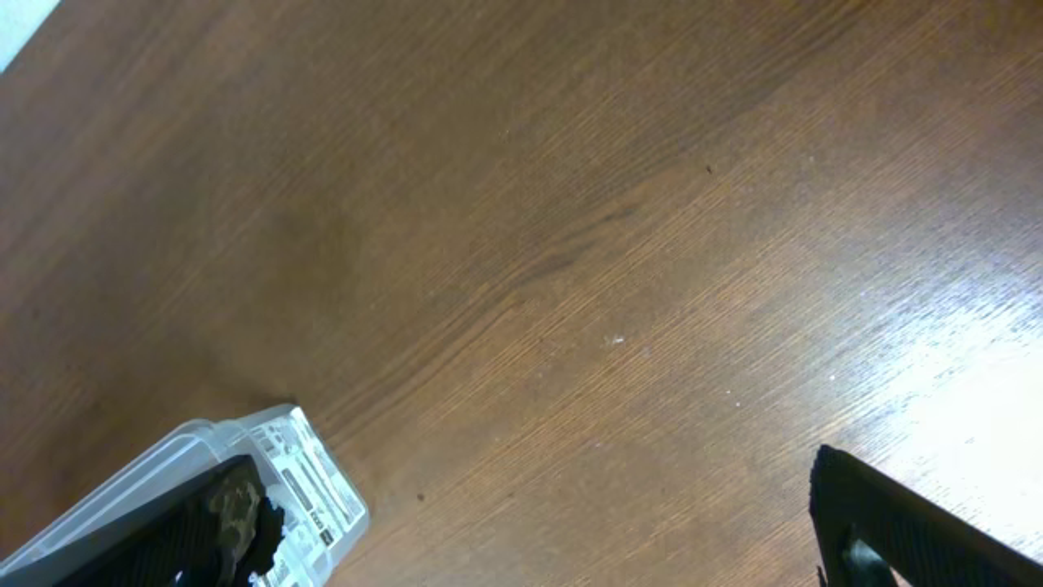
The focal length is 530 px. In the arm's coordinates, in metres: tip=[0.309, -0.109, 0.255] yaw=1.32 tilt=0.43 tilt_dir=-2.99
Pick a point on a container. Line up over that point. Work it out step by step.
Container: pixel (313, 491)
Going straight down, the gripper lands at: (589, 330)
Gap right in the picture ≈ -0.175 m
Gap up in the picture ≈ -0.105 m
Picture right, in the arm's axes = (cos(yaw), sin(yaw)) = (cos(1.32), sin(1.32)) = (0.248, 0.969)
Picture up, in the arm's axes = (-sin(yaw), cos(yaw)) = (-0.969, 0.248)
Move = gap right · picture right + gap up · picture up = -0.175 · (0.248, 0.969) + (-0.105) · (-0.969, 0.248) = (0.058, -0.196) m
Goal = tip + move = (0.309, -0.109) + (0.058, -0.196) = (0.367, -0.305) m
Distance to move = √(0.058² + (-0.196)²) = 0.204 m
Already lined up (within 0.02 m)? 0.204 ≥ 0.02, so no
